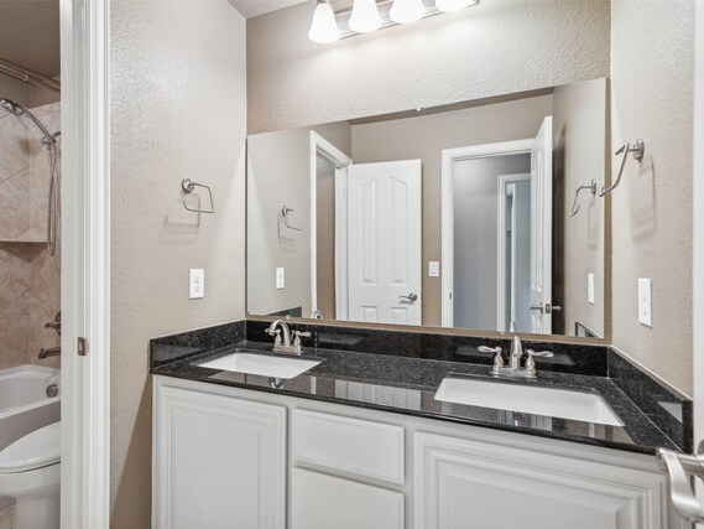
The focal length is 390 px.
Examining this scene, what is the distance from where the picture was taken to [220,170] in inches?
69.9

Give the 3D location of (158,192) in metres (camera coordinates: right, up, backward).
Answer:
(-0.73, 0.27, -1.47)

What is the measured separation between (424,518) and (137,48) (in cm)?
177

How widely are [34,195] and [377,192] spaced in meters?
2.39

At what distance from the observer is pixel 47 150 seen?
2.49 m

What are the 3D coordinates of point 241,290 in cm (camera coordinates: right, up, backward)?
(-54, -13, -191)

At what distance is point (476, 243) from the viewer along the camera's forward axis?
154cm

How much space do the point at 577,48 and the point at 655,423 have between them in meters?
1.24

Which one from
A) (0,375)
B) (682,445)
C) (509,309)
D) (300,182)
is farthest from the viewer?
(0,375)

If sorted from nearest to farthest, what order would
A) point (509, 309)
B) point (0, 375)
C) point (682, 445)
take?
point (682, 445) < point (509, 309) < point (0, 375)

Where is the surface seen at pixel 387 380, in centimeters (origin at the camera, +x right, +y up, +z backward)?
(12, -39, -130)

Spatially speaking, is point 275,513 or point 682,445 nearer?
point 682,445

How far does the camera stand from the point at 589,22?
138cm

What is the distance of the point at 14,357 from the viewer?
251 centimetres

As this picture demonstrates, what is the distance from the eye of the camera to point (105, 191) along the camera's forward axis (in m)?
1.27

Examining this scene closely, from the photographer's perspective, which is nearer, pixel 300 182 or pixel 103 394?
pixel 103 394

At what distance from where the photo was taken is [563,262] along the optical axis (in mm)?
1425

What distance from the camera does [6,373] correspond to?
8.05 feet

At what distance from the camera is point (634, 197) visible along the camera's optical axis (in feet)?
3.70

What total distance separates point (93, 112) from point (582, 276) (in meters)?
1.72

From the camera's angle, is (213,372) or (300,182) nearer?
(213,372)

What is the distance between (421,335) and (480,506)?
2.25ft

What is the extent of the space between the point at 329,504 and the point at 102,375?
836mm
